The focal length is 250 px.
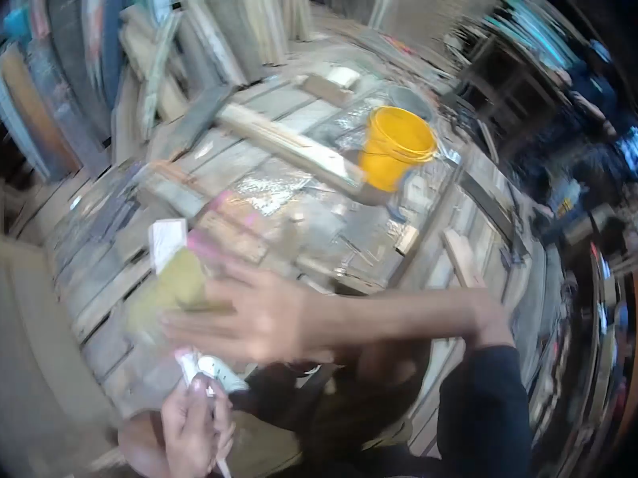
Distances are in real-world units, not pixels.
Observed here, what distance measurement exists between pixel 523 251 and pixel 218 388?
1479mm

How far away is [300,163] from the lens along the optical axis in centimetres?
91.2

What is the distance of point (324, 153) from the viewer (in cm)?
92.0

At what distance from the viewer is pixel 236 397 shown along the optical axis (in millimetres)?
497

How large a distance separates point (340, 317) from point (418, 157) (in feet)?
2.551

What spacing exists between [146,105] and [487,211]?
5.153 ft

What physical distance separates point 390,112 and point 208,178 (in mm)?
708

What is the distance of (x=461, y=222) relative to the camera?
34.80 inches

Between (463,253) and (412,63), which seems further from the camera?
(412,63)

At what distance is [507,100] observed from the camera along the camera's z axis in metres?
1.277

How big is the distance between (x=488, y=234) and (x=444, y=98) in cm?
108.1

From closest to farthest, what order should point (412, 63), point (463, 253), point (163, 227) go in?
point (163, 227) → point (463, 253) → point (412, 63)

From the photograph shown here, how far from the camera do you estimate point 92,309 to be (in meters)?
0.541

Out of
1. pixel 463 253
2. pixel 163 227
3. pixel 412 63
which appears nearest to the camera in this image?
pixel 163 227

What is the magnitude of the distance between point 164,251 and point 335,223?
27.52 inches

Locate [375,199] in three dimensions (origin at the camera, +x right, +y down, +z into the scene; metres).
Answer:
(0.219, -0.153, 0.927)

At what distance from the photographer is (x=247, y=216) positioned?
2.575ft

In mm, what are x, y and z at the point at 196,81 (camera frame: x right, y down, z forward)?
(-525, -695, 814)

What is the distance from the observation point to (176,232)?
0.201 metres

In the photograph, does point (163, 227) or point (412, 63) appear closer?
point (163, 227)

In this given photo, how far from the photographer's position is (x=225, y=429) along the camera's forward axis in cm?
16.8

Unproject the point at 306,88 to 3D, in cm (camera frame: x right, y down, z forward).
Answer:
(-5.2, -78.5, 110.6)
